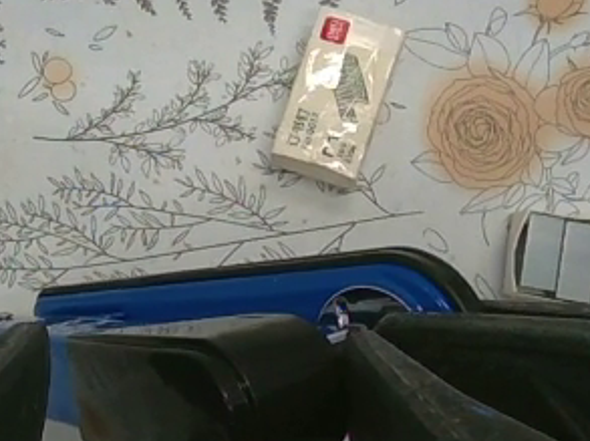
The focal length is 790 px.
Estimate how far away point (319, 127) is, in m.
0.260
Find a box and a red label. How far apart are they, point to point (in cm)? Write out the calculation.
Box: at (341, 85), depth: about 26.1 cm
Red label: at (335, 29), depth: about 26.3 cm
Gap across the image: about 1.9 cm
Depth gap = 26.3 - 26.1 = 0.2 cm
Distance = sqrt(gap across the image^2 + depth gap^2) = sqrt(1.9^2 + 0.2^2) = 1.9 cm
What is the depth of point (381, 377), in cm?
11.7
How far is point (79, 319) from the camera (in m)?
0.220
